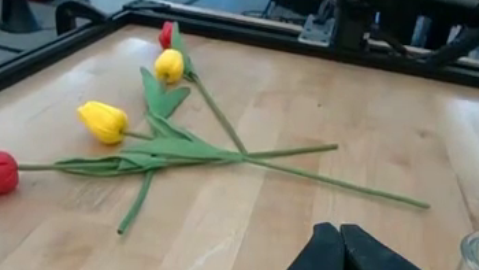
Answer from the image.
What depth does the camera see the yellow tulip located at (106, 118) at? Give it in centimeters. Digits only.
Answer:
39.7
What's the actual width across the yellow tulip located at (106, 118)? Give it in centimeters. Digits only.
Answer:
4.1
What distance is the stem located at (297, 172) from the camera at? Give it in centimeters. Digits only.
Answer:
41.7
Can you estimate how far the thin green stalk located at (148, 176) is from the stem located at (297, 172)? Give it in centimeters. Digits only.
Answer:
13.3
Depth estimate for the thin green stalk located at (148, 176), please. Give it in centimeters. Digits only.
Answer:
37.8
